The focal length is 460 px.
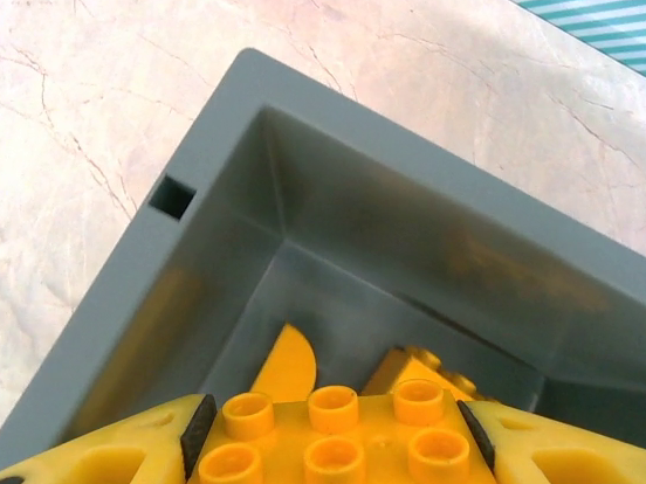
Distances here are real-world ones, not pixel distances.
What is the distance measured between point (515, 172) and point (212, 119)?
0.556 ft

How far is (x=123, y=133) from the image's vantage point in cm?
21.1

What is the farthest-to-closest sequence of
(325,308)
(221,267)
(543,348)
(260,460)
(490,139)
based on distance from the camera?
1. (490,139)
2. (325,308)
3. (543,348)
4. (221,267)
5. (260,460)

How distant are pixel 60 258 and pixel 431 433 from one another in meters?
0.183

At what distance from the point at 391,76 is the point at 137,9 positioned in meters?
0.126

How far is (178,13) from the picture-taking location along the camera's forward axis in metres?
0.224

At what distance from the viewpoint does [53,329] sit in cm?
19.2

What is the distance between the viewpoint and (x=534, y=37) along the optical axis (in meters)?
0.234

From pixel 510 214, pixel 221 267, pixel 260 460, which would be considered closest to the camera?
pixel 260 460

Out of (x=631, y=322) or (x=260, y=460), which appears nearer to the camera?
(x=260, y=460)

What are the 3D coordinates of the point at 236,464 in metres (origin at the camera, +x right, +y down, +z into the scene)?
(-0.013, 0.035, 0.070)

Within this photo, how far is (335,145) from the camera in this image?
95mm

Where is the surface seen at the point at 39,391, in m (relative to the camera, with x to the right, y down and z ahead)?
(-0.049, 0.026, 0.080)

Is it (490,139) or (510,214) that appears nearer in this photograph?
(510,214)

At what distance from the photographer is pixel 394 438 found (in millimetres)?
75

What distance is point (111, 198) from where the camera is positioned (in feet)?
0.671

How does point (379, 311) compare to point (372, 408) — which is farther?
point (379, 311)

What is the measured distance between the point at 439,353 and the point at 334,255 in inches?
2.42

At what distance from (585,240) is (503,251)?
0.017 metres

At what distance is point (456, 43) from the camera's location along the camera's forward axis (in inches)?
9.03

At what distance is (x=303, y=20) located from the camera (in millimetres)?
227

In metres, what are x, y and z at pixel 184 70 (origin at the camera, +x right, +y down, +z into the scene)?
(-0.065, -0.080, 0.218)

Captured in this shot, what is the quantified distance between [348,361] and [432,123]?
0.118 meters
